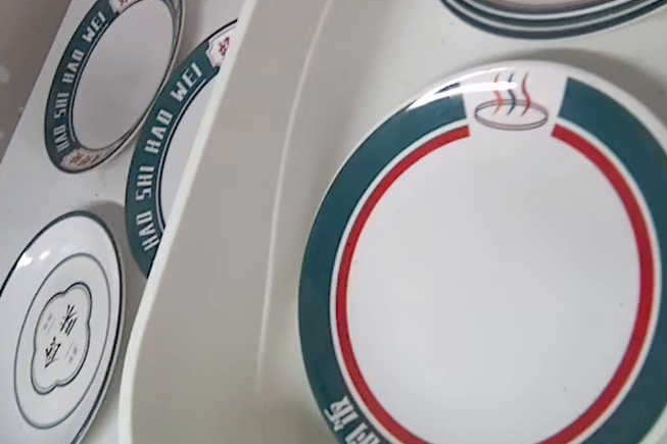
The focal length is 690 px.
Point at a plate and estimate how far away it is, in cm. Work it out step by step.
Pixel: (511, 259)
Edges: (359, 144), (655, 439)
Span in the image = √((655 − 359)² + (439 − 144)²) = 418 px
Actual span ≈ 17.3 cm
Depth = focal length × actual span / span in the image = 690 × 17.3 / 418 = 28.6 cm
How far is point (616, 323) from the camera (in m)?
0.251
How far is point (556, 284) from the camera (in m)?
0.273
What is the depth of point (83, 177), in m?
0.576
